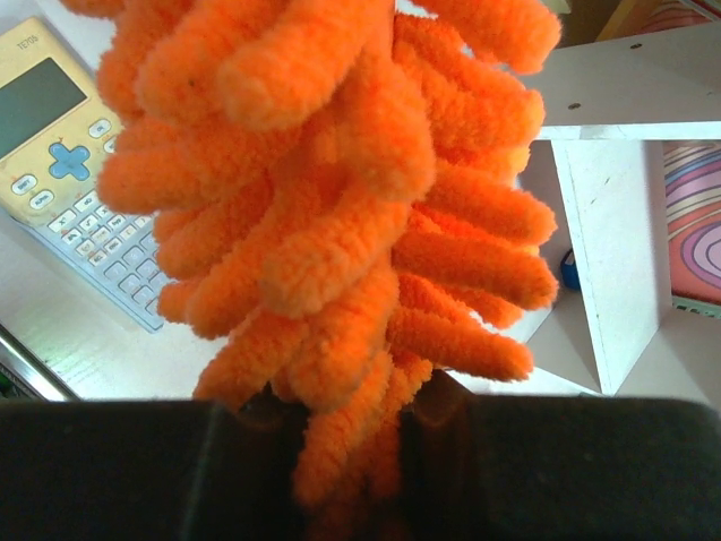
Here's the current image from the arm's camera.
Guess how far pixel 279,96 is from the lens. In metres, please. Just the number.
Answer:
0.055
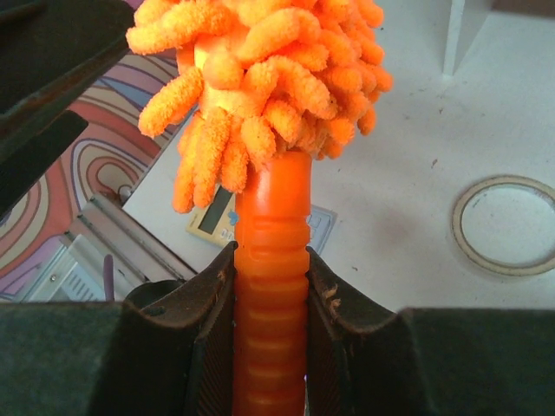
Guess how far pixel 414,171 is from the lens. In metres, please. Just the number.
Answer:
0.352
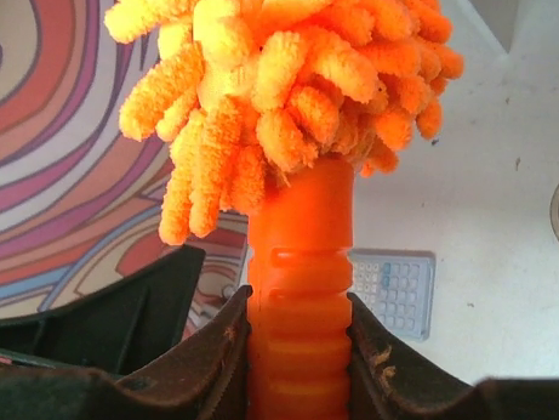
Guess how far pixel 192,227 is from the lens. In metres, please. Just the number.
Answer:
0.100
